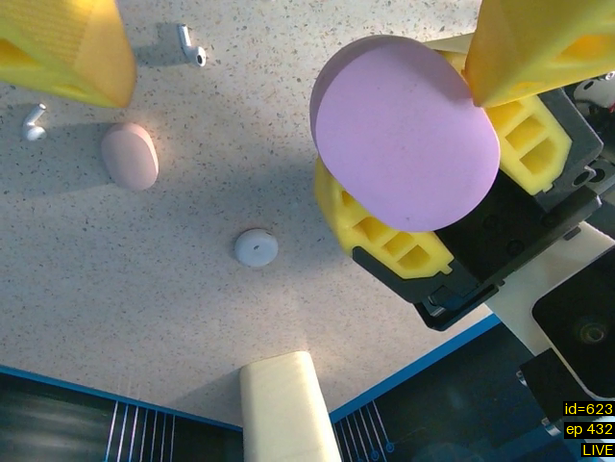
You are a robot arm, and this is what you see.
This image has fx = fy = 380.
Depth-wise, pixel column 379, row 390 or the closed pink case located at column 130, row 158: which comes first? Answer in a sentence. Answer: Out of pixel column 379, row 390 and the closed pink case located at column 130, row 158, closest to the camera is the closed pink case located at column 130, row 158.
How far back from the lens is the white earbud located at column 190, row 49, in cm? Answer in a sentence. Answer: Measured from the camera, the white earbud located at column 190, row 49 is 29.5 cm away.
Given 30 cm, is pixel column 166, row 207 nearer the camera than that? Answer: Nope.
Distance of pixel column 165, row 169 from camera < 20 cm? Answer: Nope.
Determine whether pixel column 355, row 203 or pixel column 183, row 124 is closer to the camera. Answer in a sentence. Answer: Looking at pixel column 355, row 203 and pixel column 183, row 124, what sits nearer the lens is pixel column 355, row 203.
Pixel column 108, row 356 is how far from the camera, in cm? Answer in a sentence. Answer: From where the picture was taken, pixel column 108, row 356 is about 51.5 cm away.
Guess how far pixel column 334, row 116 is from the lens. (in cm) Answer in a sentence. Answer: Pixel column 334, row 116 sits 9.5 cm from the camera.
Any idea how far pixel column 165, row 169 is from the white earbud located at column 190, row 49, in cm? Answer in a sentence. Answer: The distance of pixel column 165, row 169 from the white earbud located at column 190, row 49 is about 11.6 cm.
